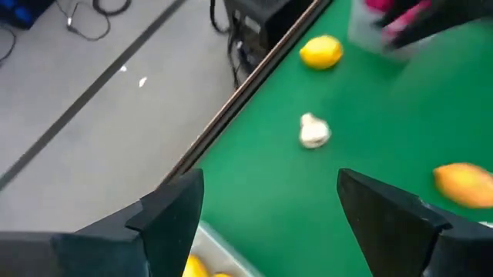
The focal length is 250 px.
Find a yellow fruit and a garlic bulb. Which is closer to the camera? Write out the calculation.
Yellow fruit: pixel (320, 53), depth ≈ 43.5 cm
Garlic bulb: pixel (316, 131), depth ≈ 38.9 cm
Depths: 38.9 < 43.5
Answer: garlic bulb
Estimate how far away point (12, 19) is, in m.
1.64
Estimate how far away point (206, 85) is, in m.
1.41
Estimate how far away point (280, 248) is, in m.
0.38
